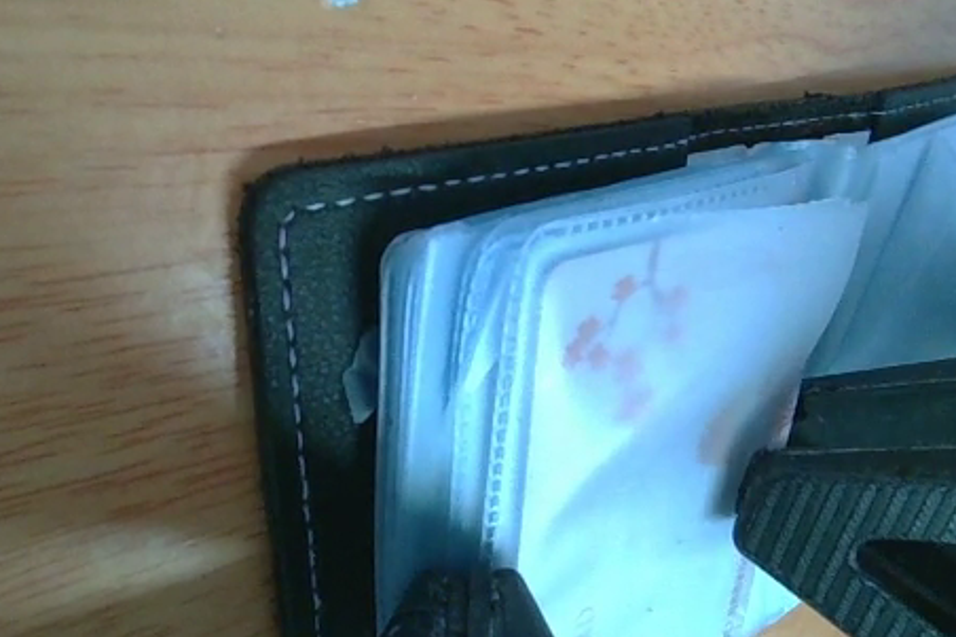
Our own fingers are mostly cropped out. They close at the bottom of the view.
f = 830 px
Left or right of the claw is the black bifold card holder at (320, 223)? left
